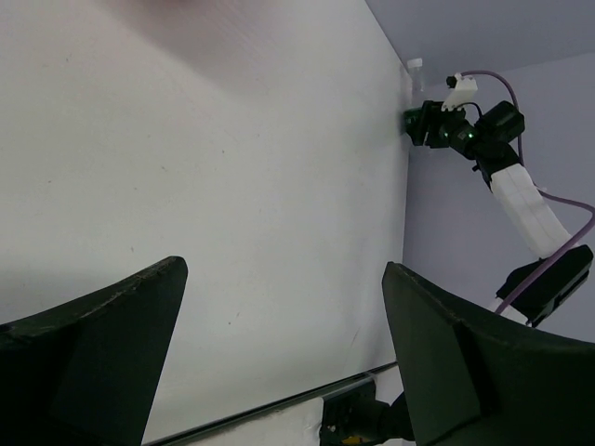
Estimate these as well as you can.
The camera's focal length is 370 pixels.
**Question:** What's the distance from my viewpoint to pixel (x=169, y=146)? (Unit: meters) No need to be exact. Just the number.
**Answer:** 0.33

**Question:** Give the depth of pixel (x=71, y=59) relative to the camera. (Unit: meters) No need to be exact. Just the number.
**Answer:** 0.26

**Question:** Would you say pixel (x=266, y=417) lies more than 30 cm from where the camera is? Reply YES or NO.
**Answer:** YES

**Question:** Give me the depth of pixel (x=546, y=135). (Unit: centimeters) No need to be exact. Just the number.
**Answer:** 80

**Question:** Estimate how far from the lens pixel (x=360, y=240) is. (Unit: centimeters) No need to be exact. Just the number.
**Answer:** 67

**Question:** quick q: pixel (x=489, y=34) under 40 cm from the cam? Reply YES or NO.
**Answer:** NO

